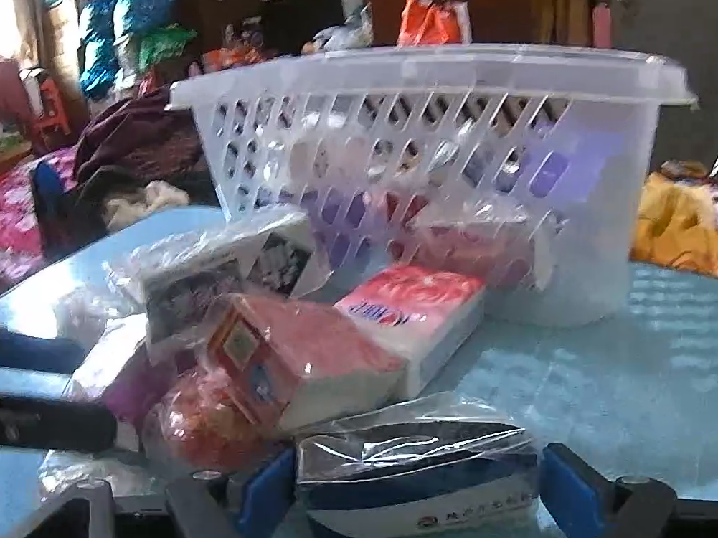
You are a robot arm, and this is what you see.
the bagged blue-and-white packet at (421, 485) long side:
0.057 meters
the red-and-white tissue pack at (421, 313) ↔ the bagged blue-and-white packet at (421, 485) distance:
0.113 meters
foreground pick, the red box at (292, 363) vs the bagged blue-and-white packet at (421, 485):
The bagged blue-and-white packet
